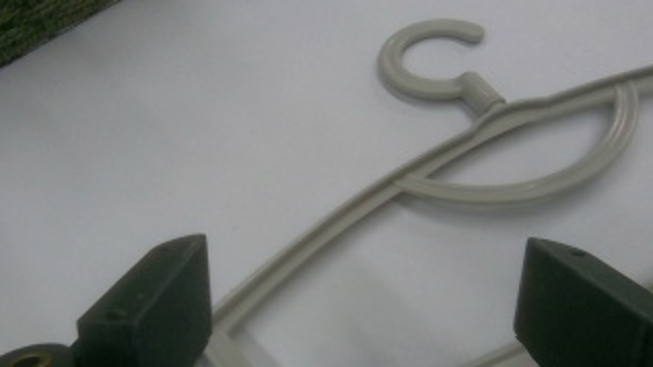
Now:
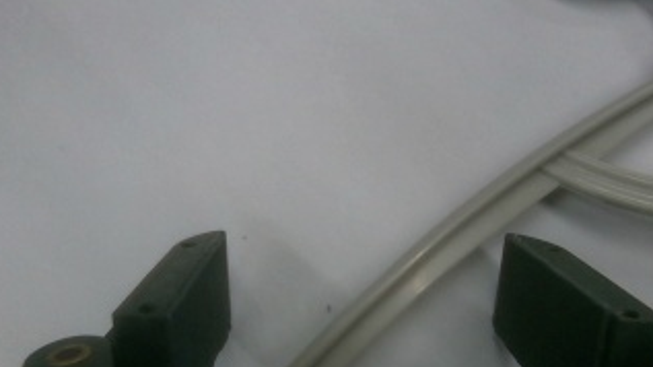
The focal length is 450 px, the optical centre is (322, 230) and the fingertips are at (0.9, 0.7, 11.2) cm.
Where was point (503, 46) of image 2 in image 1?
[378, 126]
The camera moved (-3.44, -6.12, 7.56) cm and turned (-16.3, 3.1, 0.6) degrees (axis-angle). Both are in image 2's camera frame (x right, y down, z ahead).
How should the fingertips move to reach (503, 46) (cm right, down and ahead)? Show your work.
In image 1: (378, 126)
Lens distortion: small
Corrected for the turn = (378, 126) rotated by (16.3, -3.1, -0.6) degrees = (356, -22)
Parallax in x = 356 - 503 = -147 px
Pixels from centre = 356 - 322 = 34 px
Depth = (focal length * move right - pixels from centre * move ahead) / parallax = (450 * (-3.44) - 34 * 7.56) / (-147) = (-1548 - 257.04) / (-147) = -1805.04 / (-147) = 12.3 cm
Right of the camera = (x - centre x) * depth / focal length = (503 - 322) * 12.3 / 450 = 4.9 cm
Down from the camera = (y - centre y) * depth / focal length = (46 - 230) * 12.3 / 450 = -5.0 cm
From the fingertips = (right, down, depth) - fingertips = (4.9, -5.0, 12.3) - (0.9, 0.7, 11.2) = (4.0, -5.7, 1.1) cm
Between the fingers? no
